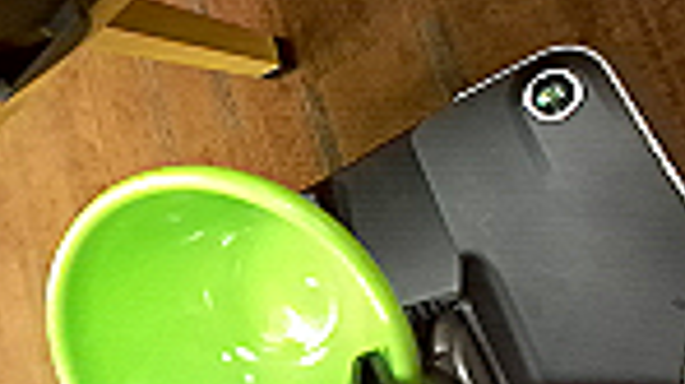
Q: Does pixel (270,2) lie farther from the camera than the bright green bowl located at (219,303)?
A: yep
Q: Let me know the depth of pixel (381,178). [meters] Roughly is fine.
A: It's 0.65m away.
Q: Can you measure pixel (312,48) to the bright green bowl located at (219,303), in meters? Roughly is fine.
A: roughly 0.91m
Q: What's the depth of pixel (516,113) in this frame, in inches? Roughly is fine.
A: Its depth is about 19in.
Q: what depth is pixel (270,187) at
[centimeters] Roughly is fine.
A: I'd estimate 13cm.
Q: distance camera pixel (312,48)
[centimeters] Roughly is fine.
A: I'd estimate 99cm.
